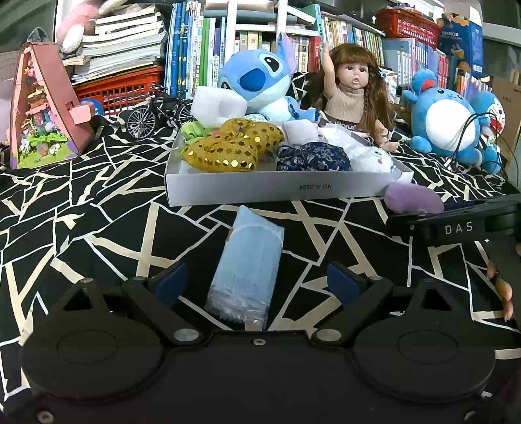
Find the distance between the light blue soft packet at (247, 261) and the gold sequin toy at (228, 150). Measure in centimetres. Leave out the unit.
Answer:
11.5
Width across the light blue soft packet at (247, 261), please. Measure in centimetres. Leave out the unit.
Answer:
3.8
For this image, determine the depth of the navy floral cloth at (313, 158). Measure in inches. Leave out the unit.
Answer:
10.4
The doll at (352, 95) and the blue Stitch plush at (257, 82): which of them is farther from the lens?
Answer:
doll
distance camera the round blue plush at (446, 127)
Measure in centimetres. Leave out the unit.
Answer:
41.6
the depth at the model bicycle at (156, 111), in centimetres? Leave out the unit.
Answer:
42.6
